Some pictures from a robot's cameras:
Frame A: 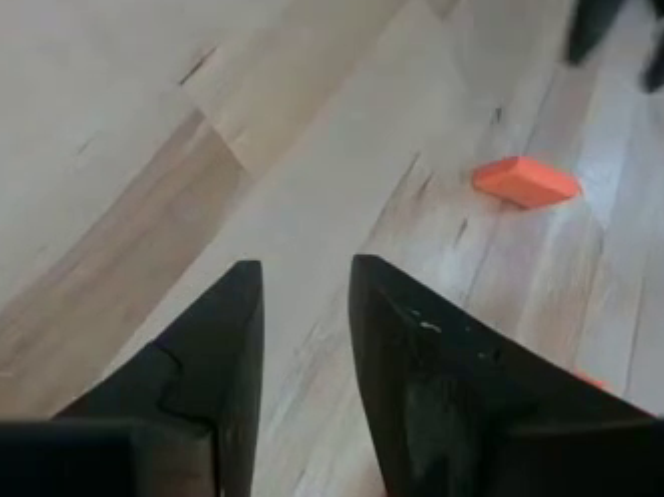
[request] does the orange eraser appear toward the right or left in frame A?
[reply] Right.
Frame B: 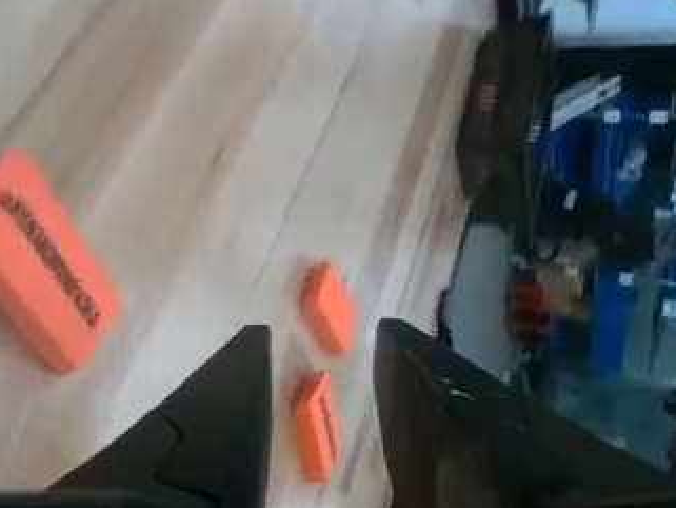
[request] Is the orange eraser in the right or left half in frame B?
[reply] Left.
